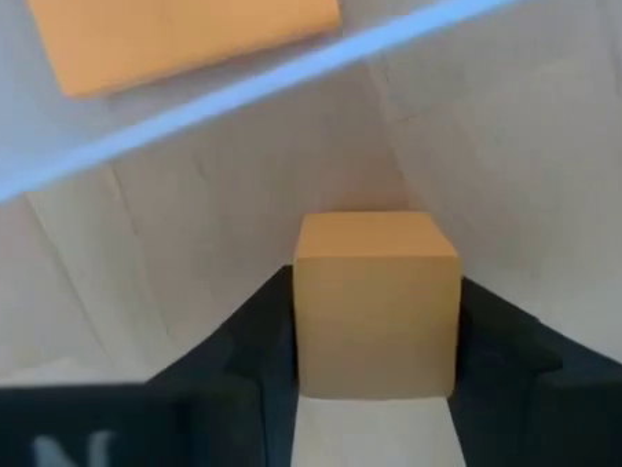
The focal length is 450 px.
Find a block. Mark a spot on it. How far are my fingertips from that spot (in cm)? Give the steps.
Where the fingertips would meet: at (364, 295), depth: about 10.9 cm
Block: at (377, 265), depth: about 8.0 cm
Forward = object depth - fingertip depth = 8.0 - 10.9 = -2.9 cm
Right of the fingertips: about 0.0 cm
Down from the fingertips: about -1.0 cm
Distance = sqrt(forward^2 + right^2 + down^2) = sqrt((-2.9)^2 + 0.0^2 + (-1.0)^2) = 3.1 cm
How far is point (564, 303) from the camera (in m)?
0.116
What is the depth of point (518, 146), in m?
0.107
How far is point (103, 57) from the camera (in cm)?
9.0
